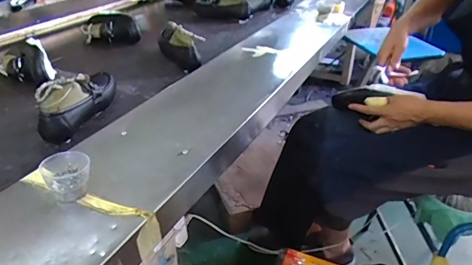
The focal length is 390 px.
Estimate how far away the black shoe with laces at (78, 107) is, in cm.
79.5
